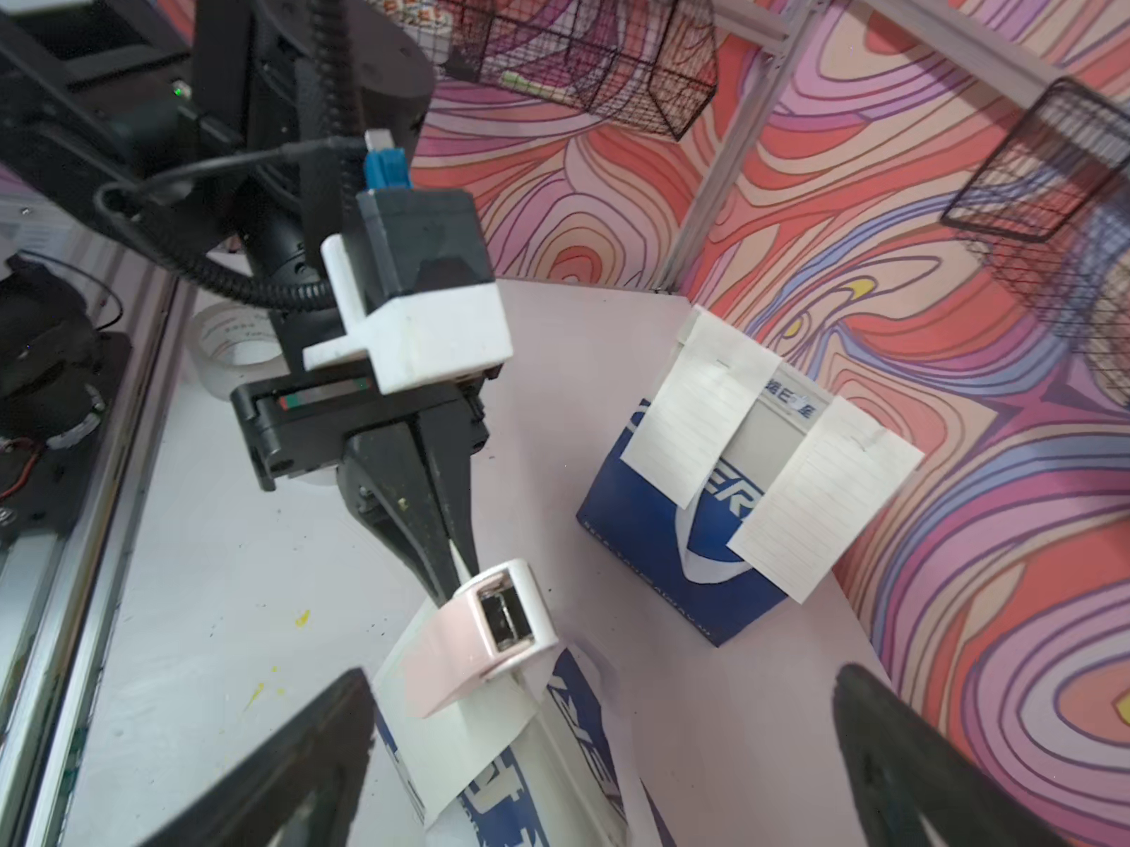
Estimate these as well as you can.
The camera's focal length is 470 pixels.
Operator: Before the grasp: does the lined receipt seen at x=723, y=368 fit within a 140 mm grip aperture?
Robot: yes
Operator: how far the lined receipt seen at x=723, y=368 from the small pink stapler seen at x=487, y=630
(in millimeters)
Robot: about 295 mm
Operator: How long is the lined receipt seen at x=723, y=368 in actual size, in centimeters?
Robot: about 14.0 cm
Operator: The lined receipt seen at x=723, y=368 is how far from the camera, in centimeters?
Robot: about 38.4 cm
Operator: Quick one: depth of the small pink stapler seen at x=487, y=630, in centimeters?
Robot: about 13.7 cm
